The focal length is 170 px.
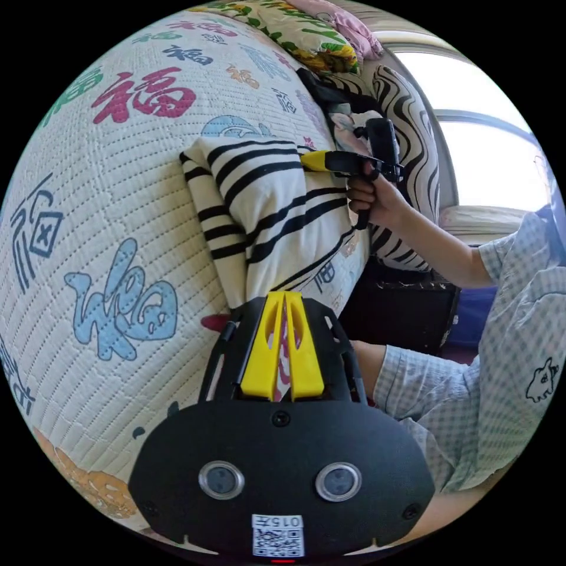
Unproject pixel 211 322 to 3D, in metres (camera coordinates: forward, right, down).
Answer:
(0.148, -0.072, 0.033)

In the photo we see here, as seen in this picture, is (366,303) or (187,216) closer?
(187,216)

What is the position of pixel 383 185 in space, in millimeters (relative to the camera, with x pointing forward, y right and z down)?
(207, 155, -164)

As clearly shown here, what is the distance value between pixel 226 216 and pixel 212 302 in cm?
8.1

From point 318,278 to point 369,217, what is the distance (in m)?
0.151

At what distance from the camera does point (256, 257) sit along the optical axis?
0.449 feet

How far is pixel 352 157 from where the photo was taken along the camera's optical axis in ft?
0.589

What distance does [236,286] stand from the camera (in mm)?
148

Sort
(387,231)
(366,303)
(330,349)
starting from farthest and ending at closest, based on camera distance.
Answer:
(366,303)
(387,231)
(330,349)

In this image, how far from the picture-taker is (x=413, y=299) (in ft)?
2.063

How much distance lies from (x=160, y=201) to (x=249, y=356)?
0.140m

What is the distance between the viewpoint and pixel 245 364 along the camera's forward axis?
70 mm

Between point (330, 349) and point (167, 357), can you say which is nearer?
point (330, 349)

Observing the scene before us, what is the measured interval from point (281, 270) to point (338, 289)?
0.232 m

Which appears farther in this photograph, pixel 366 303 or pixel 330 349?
pixel 366 303

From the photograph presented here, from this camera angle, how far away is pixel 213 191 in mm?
121

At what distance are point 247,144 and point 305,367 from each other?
172 millimetres

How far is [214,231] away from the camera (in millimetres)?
131

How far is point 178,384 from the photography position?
0.388 feet

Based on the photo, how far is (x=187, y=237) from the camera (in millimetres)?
127

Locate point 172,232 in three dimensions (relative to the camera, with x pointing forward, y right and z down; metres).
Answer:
(0.116, -0.097, -0.047)

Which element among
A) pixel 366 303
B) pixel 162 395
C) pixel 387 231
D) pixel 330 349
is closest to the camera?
pixel 330 349

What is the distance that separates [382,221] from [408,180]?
39.3cm
